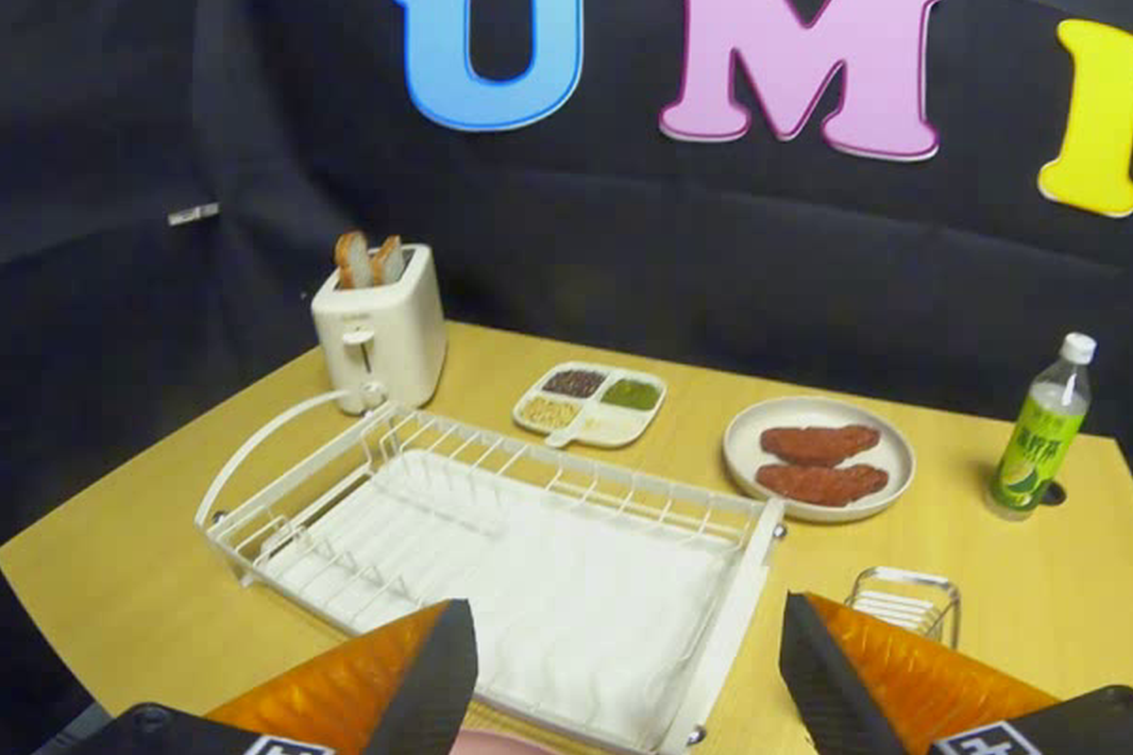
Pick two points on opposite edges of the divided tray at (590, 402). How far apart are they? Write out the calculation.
Real span ≈ 16.3 cm
Edge pixels: (516, 402), (660, 407)
Span in the image = √((660 − 516)² + (407 − 402)²) = 144 px
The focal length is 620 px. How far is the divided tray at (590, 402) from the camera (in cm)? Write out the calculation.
Depth = focal length × real span ÷ span in the image = 620 × 16.3 ÷ 144 = 70.2 cm
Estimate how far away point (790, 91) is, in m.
0.665
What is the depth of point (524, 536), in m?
0.492
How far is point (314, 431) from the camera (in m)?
0.634
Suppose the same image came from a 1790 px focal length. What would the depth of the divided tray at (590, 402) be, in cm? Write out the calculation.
Depth = focal length × real span ÷ span in the image = 1790 × 16.3 ÷ 144 = 202.6 cm
